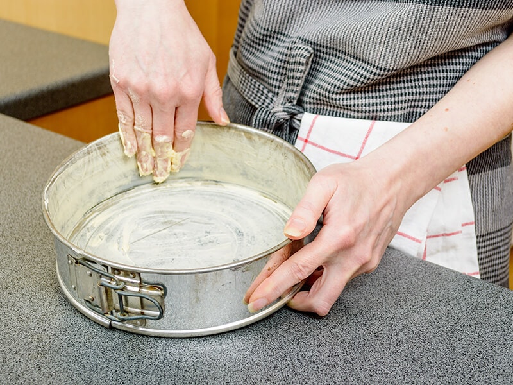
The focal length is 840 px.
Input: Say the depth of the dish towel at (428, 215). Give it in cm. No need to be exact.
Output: 88 cm
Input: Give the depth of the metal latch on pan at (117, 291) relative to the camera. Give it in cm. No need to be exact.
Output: 69 cm
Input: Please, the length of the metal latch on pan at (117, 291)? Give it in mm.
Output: 86 mm
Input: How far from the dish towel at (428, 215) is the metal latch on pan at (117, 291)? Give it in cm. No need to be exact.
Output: 36 cm
